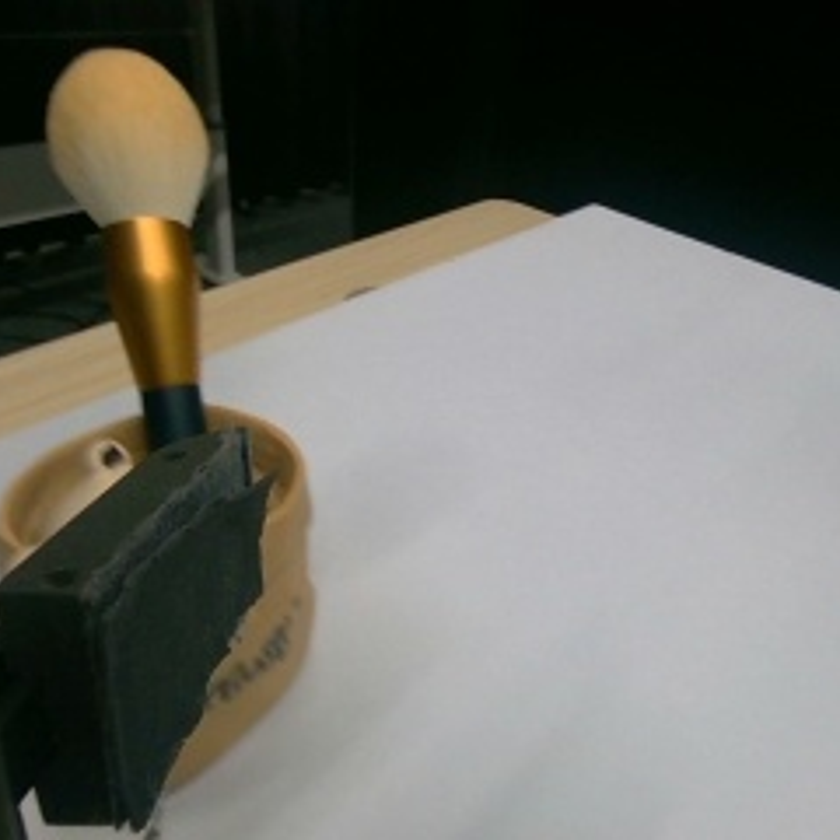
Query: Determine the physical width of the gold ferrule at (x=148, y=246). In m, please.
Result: Close to 0.022 m.
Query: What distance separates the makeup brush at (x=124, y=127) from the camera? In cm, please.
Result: Approximately 20.2 cm.
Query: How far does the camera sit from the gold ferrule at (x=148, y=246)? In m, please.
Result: About 0.208 m.
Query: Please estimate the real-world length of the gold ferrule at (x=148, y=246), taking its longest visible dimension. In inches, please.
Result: Somewhere around 1.9 in.
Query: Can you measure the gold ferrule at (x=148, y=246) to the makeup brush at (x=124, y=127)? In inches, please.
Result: Somewhere around 1.2 in.
